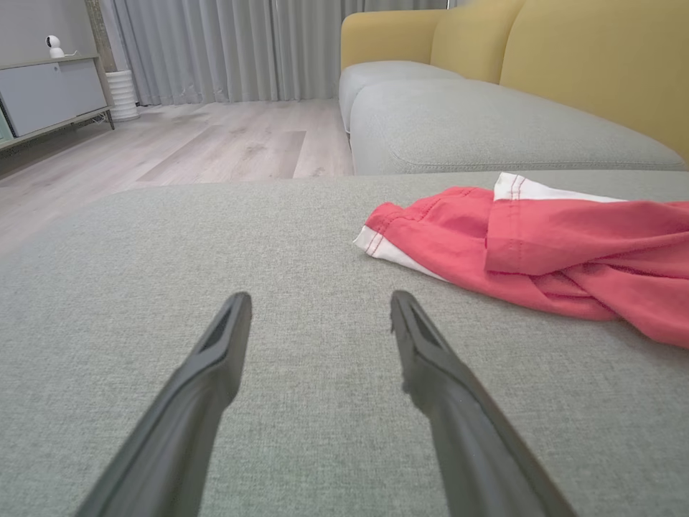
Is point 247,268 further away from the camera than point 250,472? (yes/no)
yes
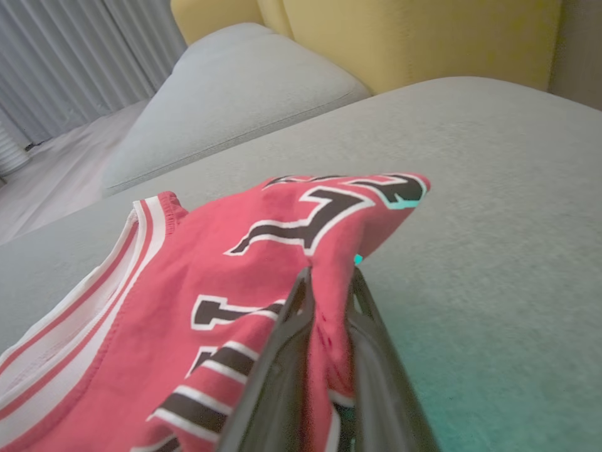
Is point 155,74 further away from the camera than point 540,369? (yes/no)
yes
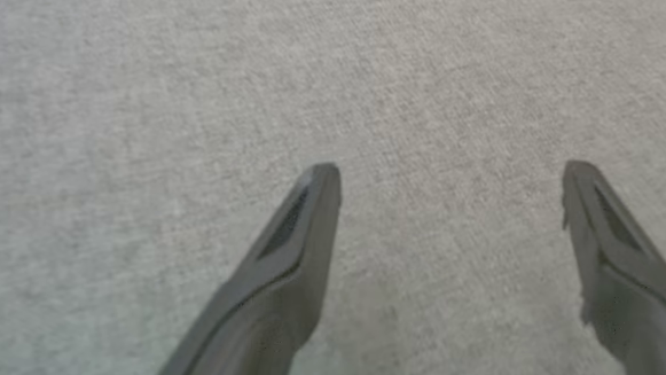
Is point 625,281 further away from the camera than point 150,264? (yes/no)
no
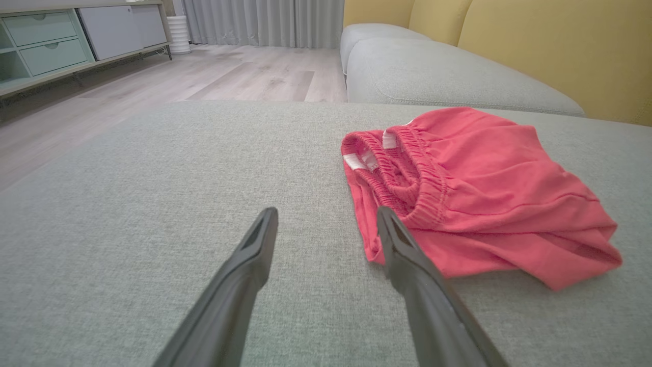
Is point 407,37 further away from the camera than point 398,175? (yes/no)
yes
